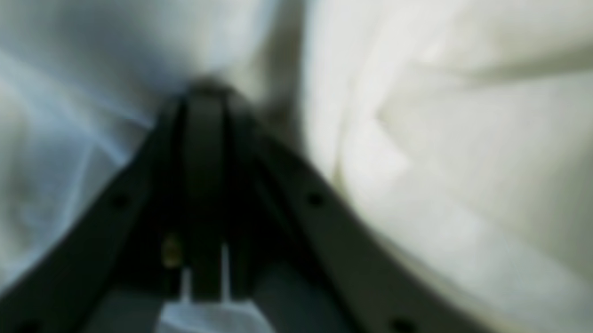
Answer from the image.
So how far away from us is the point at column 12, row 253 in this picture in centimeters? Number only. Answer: 13
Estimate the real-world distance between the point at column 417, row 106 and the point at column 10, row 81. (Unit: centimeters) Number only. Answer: 11
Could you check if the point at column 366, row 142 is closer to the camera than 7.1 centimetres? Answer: no
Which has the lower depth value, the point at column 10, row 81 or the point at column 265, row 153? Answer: point at column 265, row 153
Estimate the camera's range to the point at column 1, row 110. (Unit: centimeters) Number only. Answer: 12
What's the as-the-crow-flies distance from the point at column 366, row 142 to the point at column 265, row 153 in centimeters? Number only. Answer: 4
